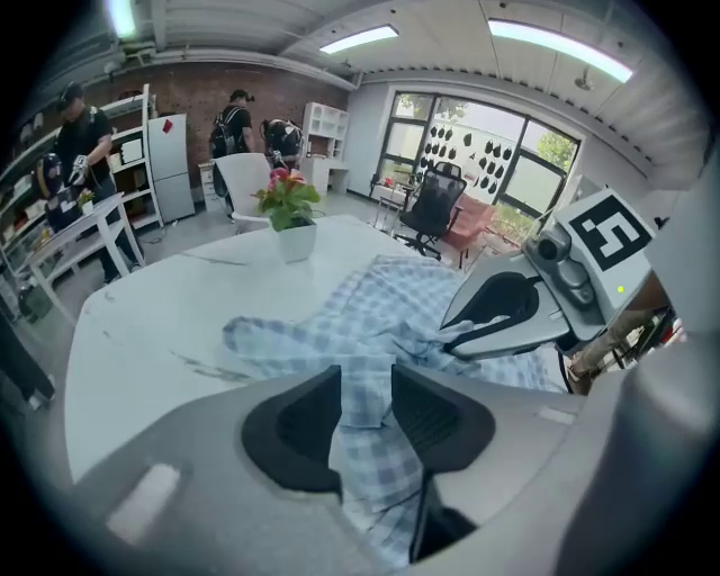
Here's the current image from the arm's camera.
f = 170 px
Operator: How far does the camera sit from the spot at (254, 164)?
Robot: 87.8 cm
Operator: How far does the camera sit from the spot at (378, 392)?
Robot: 13.5 cm
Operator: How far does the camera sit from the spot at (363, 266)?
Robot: 31.5 cm
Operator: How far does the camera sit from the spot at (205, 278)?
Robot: 21.0 cm
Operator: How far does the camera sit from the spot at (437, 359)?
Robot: 12.8 cm
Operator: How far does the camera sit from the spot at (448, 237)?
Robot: 189.7 cm
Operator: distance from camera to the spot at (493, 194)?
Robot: 230.6 cm
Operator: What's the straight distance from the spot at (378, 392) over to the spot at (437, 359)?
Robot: 5.9 cm
